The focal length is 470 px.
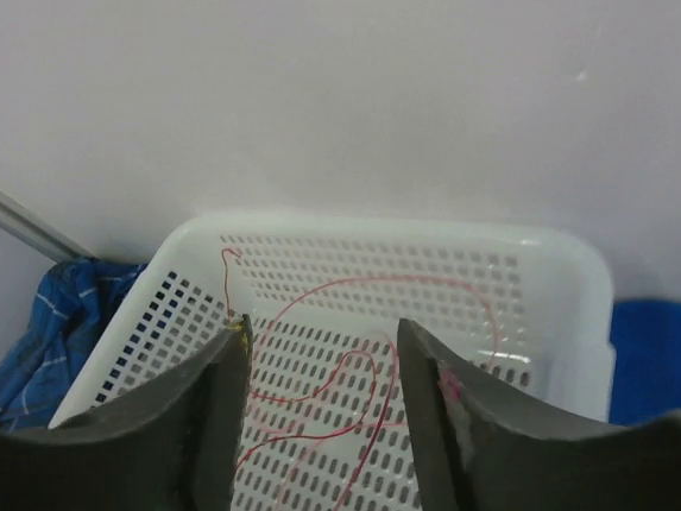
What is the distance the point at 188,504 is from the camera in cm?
7.4

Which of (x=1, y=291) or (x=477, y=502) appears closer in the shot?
(x=477, y=502)

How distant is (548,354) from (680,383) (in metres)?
0.068

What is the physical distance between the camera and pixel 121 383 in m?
0.370

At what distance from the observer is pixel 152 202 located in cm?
41.8

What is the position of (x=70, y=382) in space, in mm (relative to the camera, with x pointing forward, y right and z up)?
(456, -272, -127)

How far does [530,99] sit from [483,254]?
0.330 ft

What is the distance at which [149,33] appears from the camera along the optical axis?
0.241m

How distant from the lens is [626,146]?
0.204m

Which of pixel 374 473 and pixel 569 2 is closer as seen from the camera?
pixel 569 2

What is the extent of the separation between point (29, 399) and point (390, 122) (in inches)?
17.61

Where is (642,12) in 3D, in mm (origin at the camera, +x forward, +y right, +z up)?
(158, 101, 81)

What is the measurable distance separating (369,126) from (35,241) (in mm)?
520

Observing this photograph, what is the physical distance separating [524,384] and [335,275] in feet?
0.509

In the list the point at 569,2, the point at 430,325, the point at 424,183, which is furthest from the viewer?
the point at 430,325

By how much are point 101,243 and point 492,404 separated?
23.14 inches

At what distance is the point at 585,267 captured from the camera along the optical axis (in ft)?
0.760

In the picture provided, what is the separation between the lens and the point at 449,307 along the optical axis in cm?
32.5

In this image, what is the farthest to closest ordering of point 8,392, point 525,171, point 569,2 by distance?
point 8,392 → point 525,171 → point 569,2

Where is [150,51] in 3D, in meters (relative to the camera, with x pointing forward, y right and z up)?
(0.252, -0.104, 0.111)

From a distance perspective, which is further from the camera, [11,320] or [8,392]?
[11,320]

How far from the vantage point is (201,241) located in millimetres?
407

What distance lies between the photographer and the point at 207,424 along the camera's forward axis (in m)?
0.086
